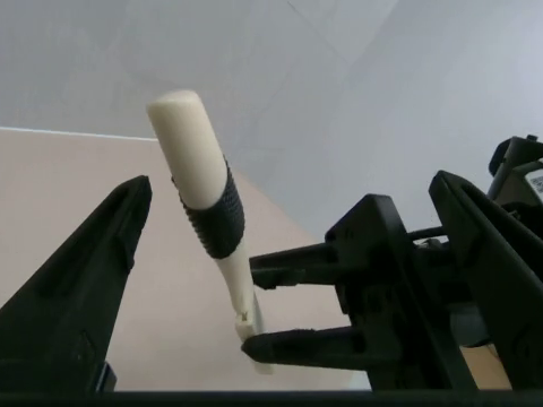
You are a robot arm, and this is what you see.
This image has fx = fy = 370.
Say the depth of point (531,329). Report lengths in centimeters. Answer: roughly 8.3 centimeters
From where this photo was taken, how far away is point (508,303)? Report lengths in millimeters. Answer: roughly 91 millimeters
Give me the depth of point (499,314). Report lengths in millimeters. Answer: roughly 95 millimeters
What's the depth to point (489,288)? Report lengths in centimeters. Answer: roughly 9.9 centimeters
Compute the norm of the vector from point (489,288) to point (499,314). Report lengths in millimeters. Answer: roughly 7 millimeters
